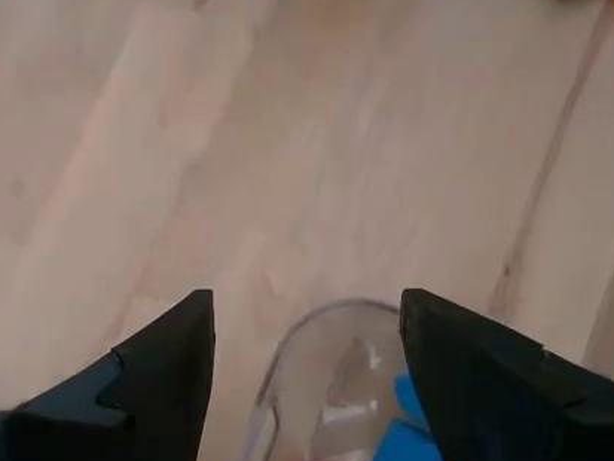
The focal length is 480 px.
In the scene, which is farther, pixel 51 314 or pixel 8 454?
pixel 51 314

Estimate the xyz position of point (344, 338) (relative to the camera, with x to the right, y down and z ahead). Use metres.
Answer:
(0.020, 0.059, 0.267)

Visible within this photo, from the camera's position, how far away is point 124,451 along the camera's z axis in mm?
56

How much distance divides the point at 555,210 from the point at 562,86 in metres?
0.070

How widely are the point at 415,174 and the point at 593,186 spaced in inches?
3.51

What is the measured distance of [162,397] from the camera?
7.0cm

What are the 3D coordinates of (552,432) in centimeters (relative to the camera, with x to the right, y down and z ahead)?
(3.0, 2.5, 6.2)

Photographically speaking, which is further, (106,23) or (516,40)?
(106,23)

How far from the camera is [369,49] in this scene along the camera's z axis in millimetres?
301

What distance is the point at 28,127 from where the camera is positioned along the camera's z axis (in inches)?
13.04

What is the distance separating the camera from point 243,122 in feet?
0.997

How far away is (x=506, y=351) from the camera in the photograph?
0.251 ft

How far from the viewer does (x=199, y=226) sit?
29.4 centimetres

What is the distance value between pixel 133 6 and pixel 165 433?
344 mm

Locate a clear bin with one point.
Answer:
(329, 390)

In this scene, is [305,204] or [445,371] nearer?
[445,371]

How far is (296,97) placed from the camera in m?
0.302

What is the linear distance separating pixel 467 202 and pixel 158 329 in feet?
0.739
